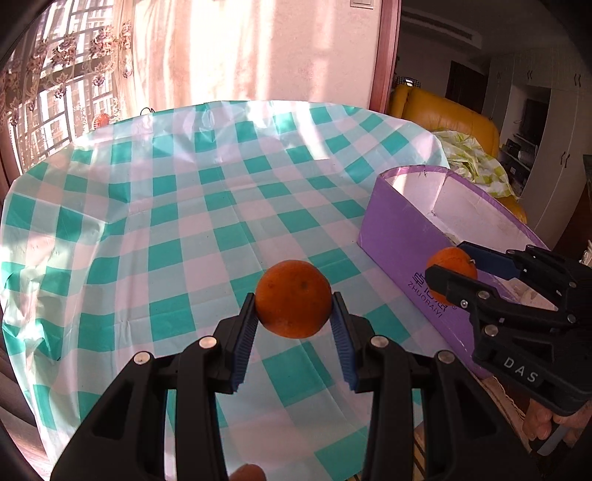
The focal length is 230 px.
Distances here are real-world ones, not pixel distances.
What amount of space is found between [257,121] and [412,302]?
54.7 cm

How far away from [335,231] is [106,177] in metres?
0.512

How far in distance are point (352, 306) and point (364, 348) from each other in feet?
0.662

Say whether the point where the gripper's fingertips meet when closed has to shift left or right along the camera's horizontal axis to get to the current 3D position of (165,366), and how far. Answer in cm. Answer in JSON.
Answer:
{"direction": "left", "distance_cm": 4.8}

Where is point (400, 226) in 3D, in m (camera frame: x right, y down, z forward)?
(0.127, -0.021, 0.255)

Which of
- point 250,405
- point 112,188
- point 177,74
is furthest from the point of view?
point 177,74

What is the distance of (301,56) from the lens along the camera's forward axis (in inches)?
26.86

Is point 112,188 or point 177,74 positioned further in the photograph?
point 177,74

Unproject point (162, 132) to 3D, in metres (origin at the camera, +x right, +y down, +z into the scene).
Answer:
(-0.324, -0.271, 0.440)

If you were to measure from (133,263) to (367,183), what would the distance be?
0.505m

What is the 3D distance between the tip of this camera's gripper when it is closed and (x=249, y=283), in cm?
16.2

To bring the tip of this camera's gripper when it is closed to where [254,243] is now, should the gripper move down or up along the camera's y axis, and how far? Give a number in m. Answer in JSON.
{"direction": "up", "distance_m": 0.035}

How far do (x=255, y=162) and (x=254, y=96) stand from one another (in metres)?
0.587

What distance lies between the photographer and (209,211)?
0.392 metres

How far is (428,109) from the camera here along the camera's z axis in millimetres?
1067

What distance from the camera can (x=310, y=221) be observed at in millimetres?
389

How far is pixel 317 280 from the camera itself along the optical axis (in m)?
0.106

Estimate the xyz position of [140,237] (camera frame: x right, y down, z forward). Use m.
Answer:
(-0.265, -0.010, 0.326)

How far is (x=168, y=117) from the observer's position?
0.433 metres

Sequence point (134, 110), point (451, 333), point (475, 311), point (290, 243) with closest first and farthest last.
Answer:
point (475, 311)
point (451, 333)
point (290, 243)
point (134, 110)

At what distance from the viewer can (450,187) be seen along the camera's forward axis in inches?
15.04

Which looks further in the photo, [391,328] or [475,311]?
[391,328]

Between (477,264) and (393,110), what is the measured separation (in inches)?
58.67

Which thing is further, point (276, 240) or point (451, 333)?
point (276, 240)

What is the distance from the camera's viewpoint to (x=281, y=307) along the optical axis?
10.1cm

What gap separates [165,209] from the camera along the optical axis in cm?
39.0

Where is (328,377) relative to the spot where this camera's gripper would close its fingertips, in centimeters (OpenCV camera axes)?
(3.4, 10.0, 6.9)
